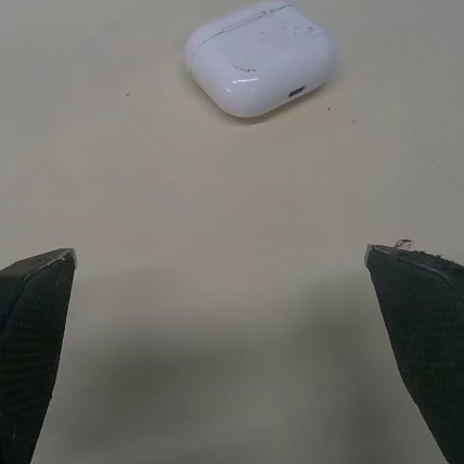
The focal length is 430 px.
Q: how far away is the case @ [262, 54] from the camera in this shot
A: The camera is 15.1 cm from the case @ [262, 54].
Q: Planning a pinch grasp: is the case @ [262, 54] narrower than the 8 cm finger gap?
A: Yes.
